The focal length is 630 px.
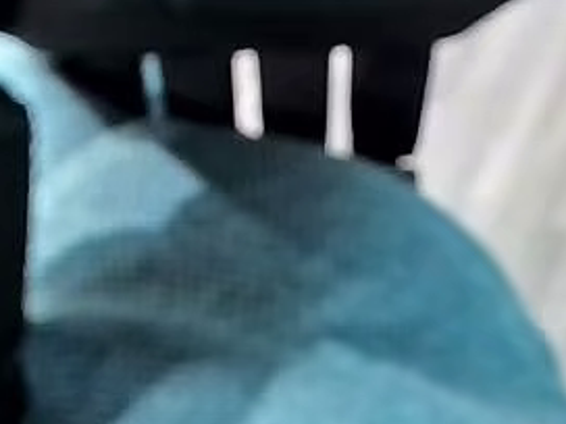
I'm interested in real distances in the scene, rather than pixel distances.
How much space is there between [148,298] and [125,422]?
2.5cm

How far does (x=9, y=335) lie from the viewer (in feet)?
0.272

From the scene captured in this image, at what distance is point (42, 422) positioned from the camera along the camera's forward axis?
0.090 m

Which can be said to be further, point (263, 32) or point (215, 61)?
point (215, 61)

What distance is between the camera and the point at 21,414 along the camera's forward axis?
0.293ft

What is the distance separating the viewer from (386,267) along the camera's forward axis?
0.112 m

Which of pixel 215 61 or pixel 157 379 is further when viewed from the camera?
pixel 215 61

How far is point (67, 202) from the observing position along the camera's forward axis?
0.123 metres

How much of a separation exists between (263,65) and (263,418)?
0.090 meters

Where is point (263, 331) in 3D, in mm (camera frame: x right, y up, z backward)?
(-3, -20, -108)

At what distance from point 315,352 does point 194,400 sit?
2.2 centimetres

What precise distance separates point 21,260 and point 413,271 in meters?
0.065

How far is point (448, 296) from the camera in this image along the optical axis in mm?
110

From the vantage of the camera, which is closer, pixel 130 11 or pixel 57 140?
pixel 130 11

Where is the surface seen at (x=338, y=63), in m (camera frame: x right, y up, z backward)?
(0.014, 0.038, -0.158)

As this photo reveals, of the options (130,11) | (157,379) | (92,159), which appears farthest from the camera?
(92,159)

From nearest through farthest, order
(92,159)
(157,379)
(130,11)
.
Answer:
(130,11) < (157,379) < (92,159)

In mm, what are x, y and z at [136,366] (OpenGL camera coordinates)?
(-23, -24, -99)

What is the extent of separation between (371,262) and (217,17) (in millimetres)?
58

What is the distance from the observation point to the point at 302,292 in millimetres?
113

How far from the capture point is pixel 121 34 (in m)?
0.080

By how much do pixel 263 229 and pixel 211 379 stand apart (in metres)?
0.036

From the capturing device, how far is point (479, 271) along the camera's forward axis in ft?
0.391
